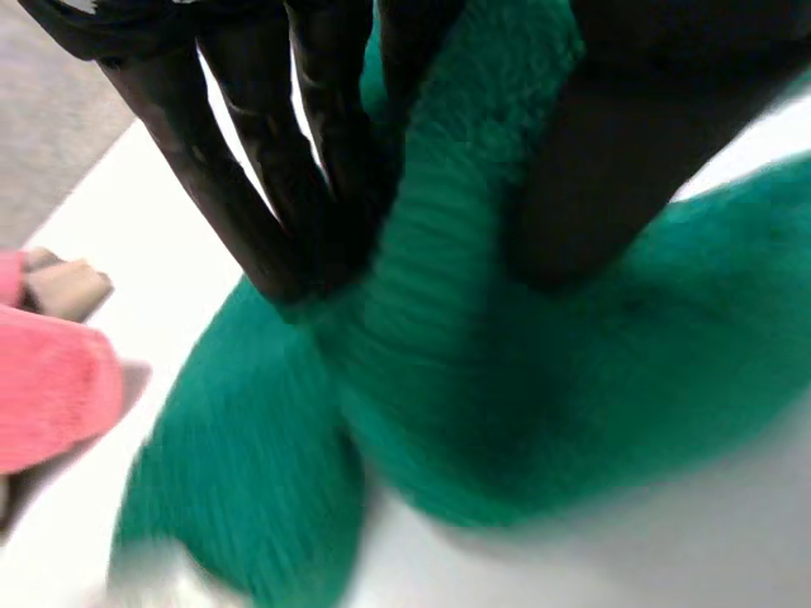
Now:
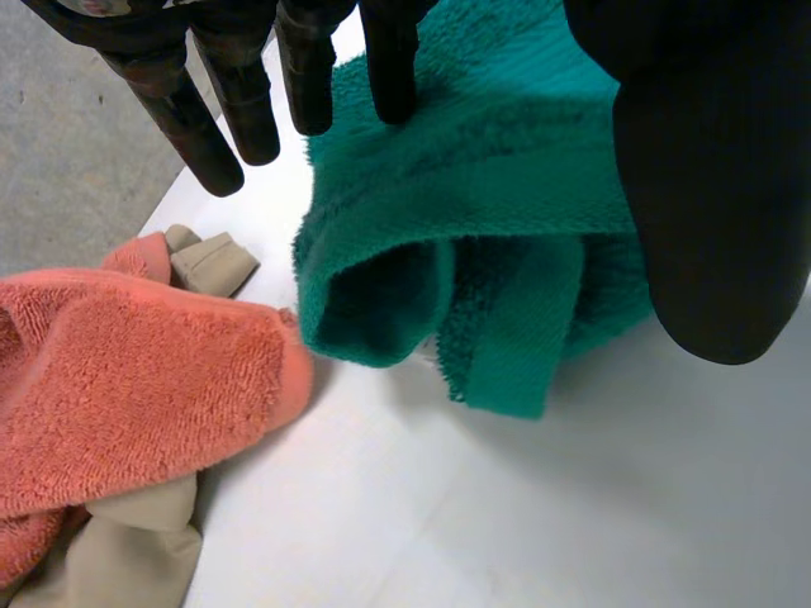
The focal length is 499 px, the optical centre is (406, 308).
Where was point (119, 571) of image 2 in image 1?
out of view
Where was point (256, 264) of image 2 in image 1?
[109, 287]
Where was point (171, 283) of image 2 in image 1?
[16, 300]
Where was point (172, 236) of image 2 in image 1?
[33, 256]
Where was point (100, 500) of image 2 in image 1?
out of view
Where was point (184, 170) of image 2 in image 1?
[75, 191]
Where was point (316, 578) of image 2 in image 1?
[85, 567]
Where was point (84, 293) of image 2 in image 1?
out of view
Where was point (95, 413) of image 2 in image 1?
out of view
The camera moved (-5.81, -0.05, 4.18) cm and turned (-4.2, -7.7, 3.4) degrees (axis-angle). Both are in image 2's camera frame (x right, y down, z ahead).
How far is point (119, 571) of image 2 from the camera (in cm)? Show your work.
In image 1: out of view, so can't triangulate
Depth ≈ 19.5 cm
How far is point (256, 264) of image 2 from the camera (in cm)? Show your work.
In image 1: (109, 287)
Lens distortion: small
Corrected for the turn = (109, 287) rotated by (4.2, 7.7, -3.4) degrees = (191, 267)
Shift in x = 191 − 256 = -65 px
Pixels from centre = 191 − 406 = -215 px
Depth = (focal length × move right − pixels from centre × move ahead) ÷ shift = (499 × (-5.81) − (-215) × 4.18) ÷ (-65) = (-2899.19 − (-898.7)) ÷ (-65) = -2000.49 ÷ (-65) = 30.8 cm
